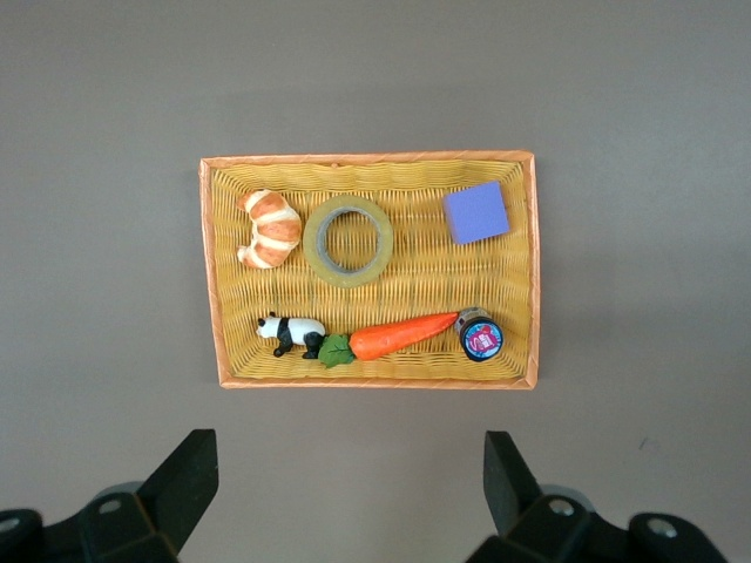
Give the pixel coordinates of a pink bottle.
pink bottle not visible
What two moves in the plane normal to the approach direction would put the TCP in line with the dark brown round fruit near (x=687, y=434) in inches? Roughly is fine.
not in the image
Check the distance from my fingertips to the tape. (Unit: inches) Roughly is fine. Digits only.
16
